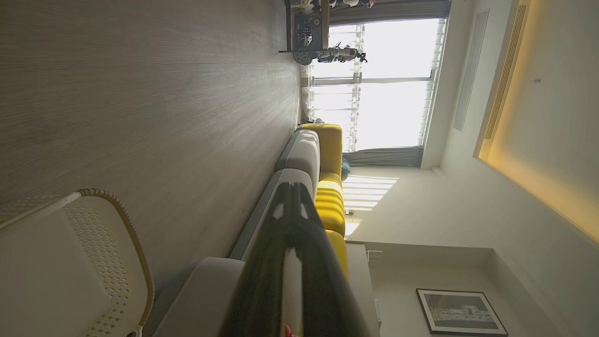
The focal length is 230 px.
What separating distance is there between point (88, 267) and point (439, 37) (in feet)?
15.420

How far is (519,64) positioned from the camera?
268.2cm

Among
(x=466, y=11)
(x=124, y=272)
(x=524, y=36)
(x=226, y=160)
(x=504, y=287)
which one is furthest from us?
(x=466, y=11)

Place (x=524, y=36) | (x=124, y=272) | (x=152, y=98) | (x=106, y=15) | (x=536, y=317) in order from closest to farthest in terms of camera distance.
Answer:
(x=124, y=272) < (x=106, y=15) < (x=152, y=98) < (x=536, y=317) < (x=524, y=36)

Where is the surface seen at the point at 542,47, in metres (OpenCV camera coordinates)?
(2.717, -1.277, 2.349)

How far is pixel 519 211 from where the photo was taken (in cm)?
245.8

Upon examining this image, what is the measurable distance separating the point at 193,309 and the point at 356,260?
1978 millimetres

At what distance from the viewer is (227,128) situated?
1134 mm

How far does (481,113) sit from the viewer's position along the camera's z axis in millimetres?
3179

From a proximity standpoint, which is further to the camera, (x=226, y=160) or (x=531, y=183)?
(x=531, y=183)

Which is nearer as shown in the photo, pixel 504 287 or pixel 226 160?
pixel 226 160

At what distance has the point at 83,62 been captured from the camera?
445mm

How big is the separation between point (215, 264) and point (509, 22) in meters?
3.972

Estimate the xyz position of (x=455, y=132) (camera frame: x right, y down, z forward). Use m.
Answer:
(2.691, -0.515, 3.831)

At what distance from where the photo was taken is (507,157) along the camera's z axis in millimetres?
2914

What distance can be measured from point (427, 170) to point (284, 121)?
318.4 centimetres

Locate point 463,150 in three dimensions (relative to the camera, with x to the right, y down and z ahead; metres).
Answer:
(2.671, -0.190, 3.592)

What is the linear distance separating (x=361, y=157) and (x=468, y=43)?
2.474 m

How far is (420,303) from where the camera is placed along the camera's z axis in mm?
2153

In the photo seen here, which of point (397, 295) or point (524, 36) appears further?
point (524, 36)

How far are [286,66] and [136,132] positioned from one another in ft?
7.406

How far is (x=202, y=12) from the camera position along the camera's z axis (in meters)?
0.877

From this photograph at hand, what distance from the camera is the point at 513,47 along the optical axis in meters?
2.684
